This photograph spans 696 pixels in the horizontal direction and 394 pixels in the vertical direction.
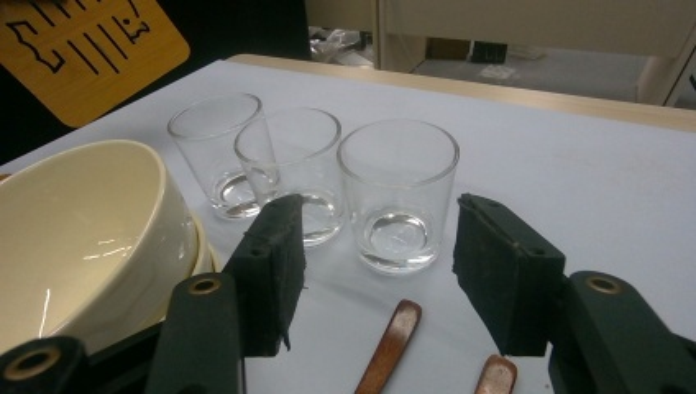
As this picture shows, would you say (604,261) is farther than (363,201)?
Yes

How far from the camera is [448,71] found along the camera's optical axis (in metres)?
2.140

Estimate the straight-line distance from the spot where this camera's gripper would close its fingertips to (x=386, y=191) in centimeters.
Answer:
8.4

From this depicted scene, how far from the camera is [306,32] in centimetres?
156.6

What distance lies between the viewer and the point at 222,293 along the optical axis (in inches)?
2.56

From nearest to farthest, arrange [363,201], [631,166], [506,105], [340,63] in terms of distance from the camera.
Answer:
[363,201] < [631,166] < [506,105] < [340,63]

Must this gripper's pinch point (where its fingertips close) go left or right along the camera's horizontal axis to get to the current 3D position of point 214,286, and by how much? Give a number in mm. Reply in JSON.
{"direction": "left", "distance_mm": 34}

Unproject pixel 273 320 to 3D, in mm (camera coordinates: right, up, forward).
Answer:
(-16, -26, 76)

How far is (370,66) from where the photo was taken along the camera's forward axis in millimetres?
2072

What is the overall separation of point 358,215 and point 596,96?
206.1 centimetres

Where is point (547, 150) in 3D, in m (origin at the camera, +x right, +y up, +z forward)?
(0.192, 0.046, 0.343)

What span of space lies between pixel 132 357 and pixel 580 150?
15.18 inches

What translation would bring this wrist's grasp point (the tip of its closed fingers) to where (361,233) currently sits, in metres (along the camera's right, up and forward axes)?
(0.000, -0.017, 0.122)

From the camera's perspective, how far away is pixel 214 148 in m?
0.260

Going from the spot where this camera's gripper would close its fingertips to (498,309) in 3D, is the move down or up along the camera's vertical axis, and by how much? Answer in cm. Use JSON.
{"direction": "down", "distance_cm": 1.8}

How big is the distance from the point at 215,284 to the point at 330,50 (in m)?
2.529

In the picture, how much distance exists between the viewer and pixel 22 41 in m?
0.305

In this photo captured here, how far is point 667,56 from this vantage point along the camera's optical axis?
1.285 metres

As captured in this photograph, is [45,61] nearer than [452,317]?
No

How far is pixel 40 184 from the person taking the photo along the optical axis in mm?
179

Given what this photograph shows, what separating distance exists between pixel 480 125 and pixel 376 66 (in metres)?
1.602

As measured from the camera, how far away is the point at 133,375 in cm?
6.0

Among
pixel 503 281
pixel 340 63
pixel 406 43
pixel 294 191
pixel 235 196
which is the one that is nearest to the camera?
pixel 503 281

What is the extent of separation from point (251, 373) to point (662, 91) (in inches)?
69.52

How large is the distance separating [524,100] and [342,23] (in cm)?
161.1

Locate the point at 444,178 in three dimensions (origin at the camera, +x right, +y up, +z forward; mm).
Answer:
(52, 11, 195)

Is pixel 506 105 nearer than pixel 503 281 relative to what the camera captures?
No
